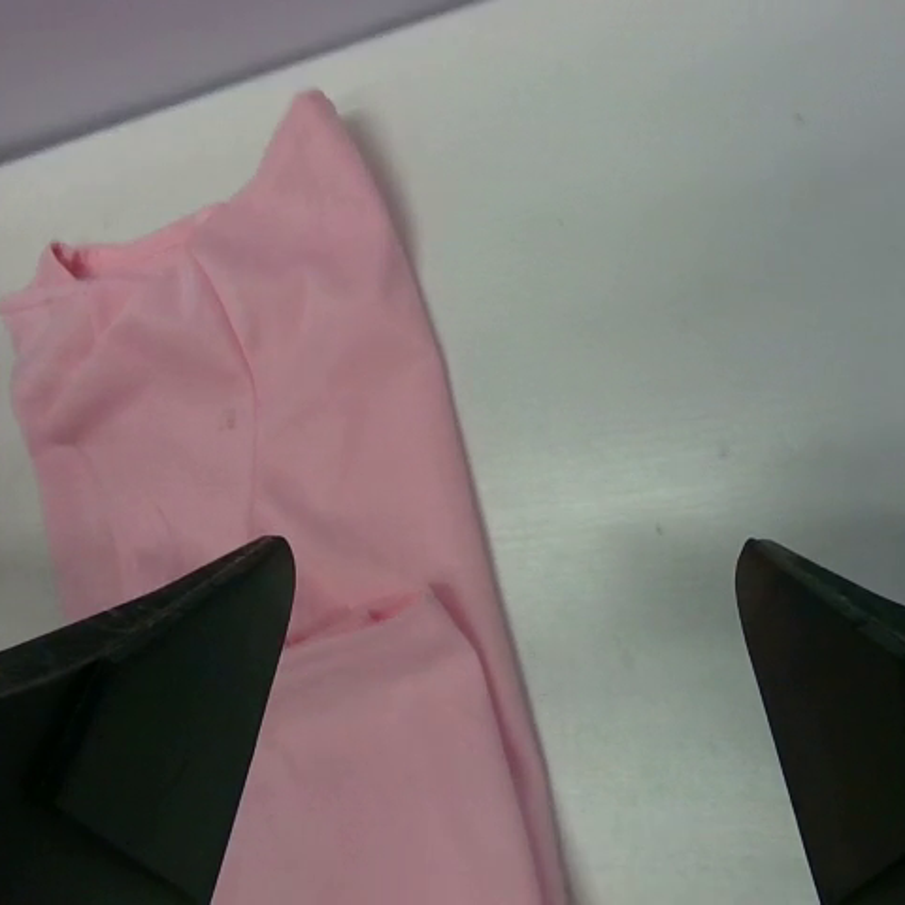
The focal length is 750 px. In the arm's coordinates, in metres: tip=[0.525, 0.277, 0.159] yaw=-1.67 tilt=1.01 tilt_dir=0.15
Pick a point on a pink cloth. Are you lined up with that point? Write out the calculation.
Pink cloth: at (227, 381)
Spot straight below the gripper: (647, 531)
Gap right in the image ≈ -0.203 m
Gap up in the image ≈ 0.070 m
Image right, in the arm's axes = (cos(yaw), sin(yaw)) = (cos(-1.67), sin(-1.67)) = (-0.099, -0.995)
Image up, in the arm's axes = (-sin(yaw), cos(yaw)) = (0.995, -0.099)
Move = gap right × image right + gap up × image up = -0.203 × (-0.099, -0.995) + 0.070 × (0.995, -0.099) = (0.090, 0.195) m
Target = tip + move = (0.525, 0.277) + (0.090, 0.195) = (0.615, 0.472) m
Length of the move = √(0.090² + 0.195²) = 0.215 m
Lined up (within 0.02 m)? 0.215 ≥ 0.02, so no
